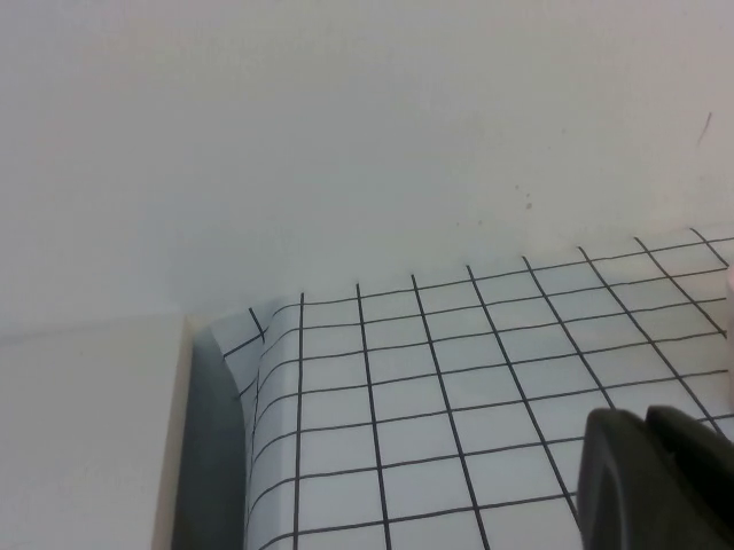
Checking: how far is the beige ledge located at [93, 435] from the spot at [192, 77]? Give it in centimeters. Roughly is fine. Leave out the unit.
23
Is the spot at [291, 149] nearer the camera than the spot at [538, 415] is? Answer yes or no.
no
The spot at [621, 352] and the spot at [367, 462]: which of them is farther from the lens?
spot at [621, 352]
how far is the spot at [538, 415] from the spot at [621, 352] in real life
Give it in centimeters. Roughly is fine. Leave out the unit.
8
